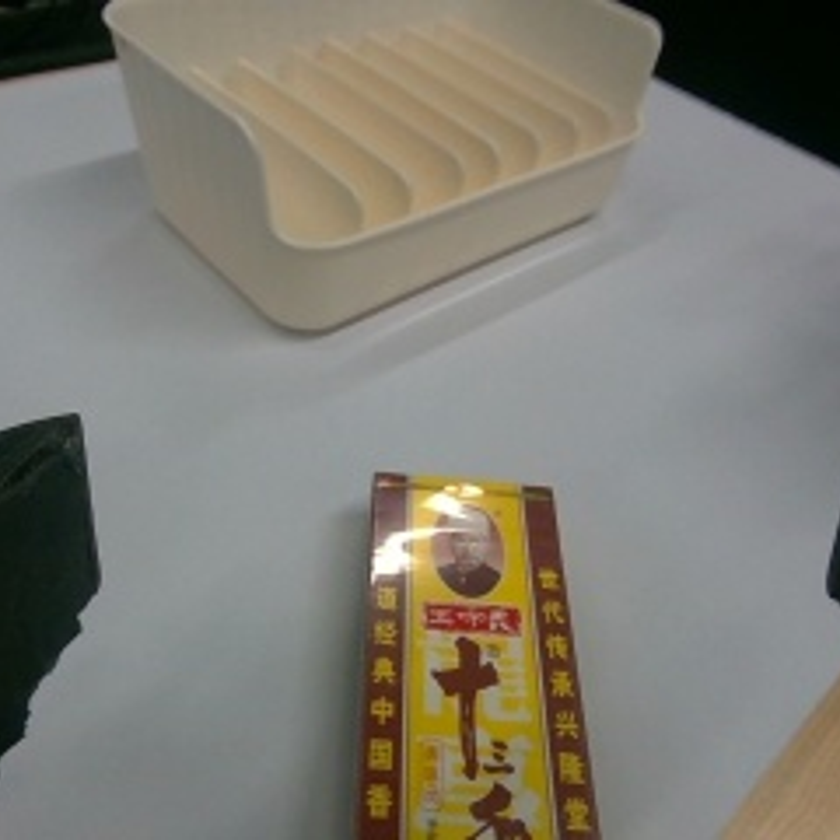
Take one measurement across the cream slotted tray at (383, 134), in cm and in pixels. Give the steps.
Real size ≈ 22.7 cm
Edges: (145, 164), (621, 164)
Apparent size = 621 − 145 = 476 px
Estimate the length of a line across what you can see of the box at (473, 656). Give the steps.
Real size ≈ 5.8 cm
Edges: (365, 656), (575, 656)
Apparent size = 575 − 365 = 210 px
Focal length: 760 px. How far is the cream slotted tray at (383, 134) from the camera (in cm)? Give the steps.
Depth = focal length × real size / apparent size = 760 × 22.7 / 476 = 36.2 cm
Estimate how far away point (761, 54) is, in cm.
70.1
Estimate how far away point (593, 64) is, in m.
0.39
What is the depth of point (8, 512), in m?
0.07
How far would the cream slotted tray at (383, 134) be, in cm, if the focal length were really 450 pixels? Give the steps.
Depth = focal length × real size / apparent size = 450 × 22.7 / 476 = 21.5 cm
